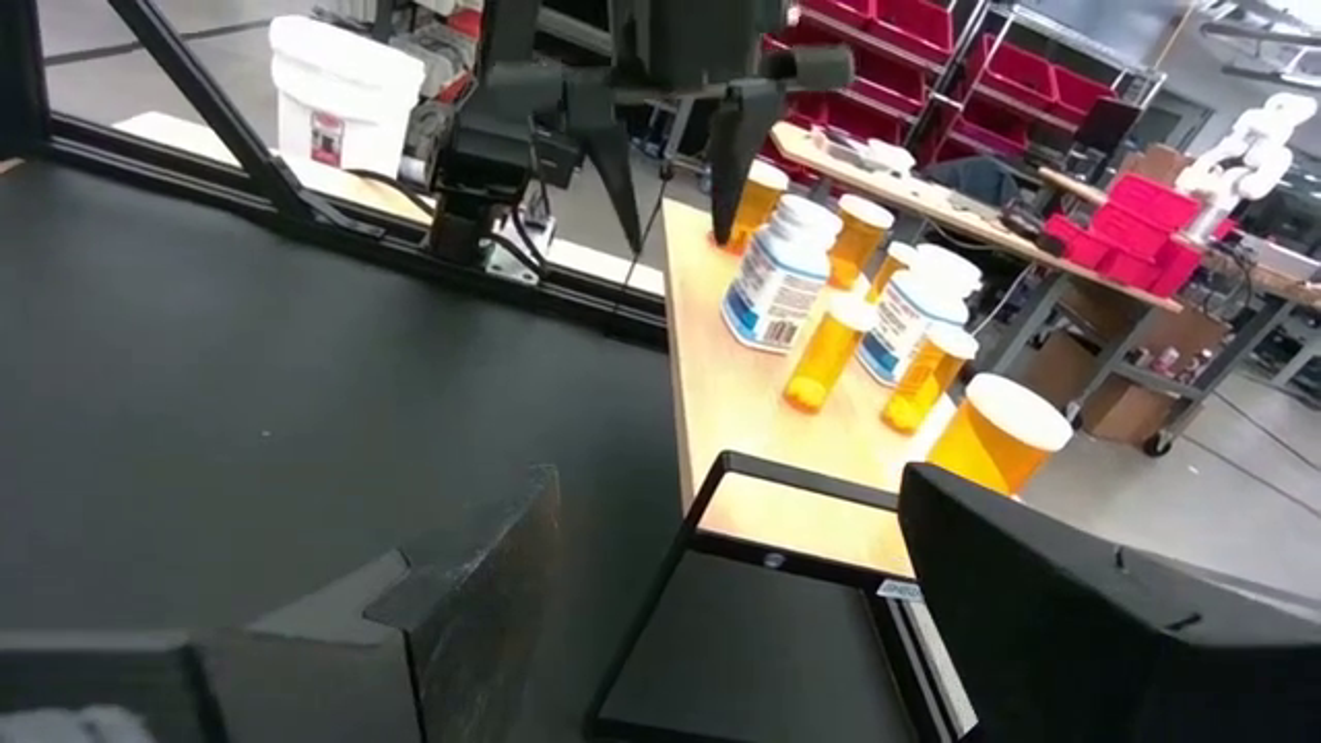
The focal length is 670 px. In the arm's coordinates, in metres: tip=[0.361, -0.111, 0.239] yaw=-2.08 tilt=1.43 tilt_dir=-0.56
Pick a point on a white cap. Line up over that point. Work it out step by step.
White cap: at (1016, 409)
Going straight down, the gripper lands: below the image
Gap right in the image ≈ 0.164 m
Gap up in the image ≈ 0.163 m
Image right, in the arm's axes = (cos(yaw), sin(yaw)) = (cos(-2.08), sin(-2.08)) = (-0.487, -0.873)
Image up, in the arm's axes = (-sin(yaw), cos(yaw)) = (0.873, -0.487)
Move = gap right × image right + gap up × image up = 0.164 × (-0.487, -0.873) + 0.163 × (0.873, -0.487) = (0.062, -0.223) m
Target = tip + move = (0.361, -0.111) + (0.062, -0.223) = (0.423, -0.334) m
Length of the move = √(0.062² + (-0.223)²) = 0.231 m
Lined up before the move (within 0.02 m)? 0.231 ≥ 0.02, so no
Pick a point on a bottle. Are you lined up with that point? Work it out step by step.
Bottle: at (781, 277)
Going straight down, the gripper lands: below the image
Gap right in the image ≈ 0.073 m
Gap up in the image ≈ 0.269 m
Image right, in the arm's axes = (cos(yaw), sin(yaw)) = (cos(-2.08), sin(-2.08)) = (-0.487, -0.873)
Image up, in the arm's axes = (-sin(yaw), cos(yaw)) = (0.873, -0.487)
Move = gap right × image right + gap up × image up = 0.073 × (-0.487, -0.873) + 0.269 × (0.873, -0.487) = (0.199, -0.195) m
Target = tip + move = (0.361, -0.111) + (0.199, -0.195) = (0.560, -0.306) m
Length of the move = √(0.199² + (-0.195)²) = 0.279 m
Lined up (within 0.02 m)? 0.279 ≥ 0.02, so no
